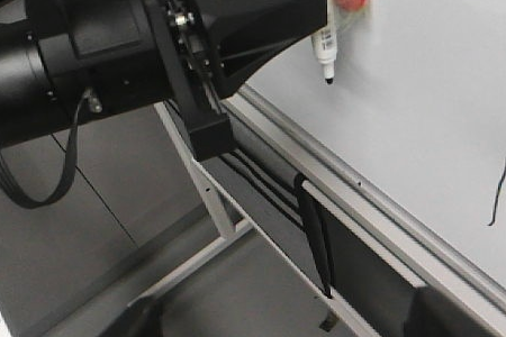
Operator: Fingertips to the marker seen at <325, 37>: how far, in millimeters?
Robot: 222 mm
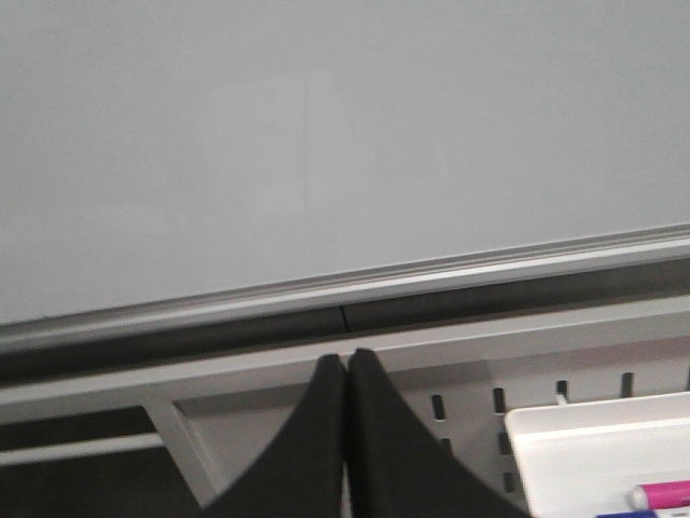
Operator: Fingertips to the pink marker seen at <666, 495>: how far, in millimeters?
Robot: 269 mm
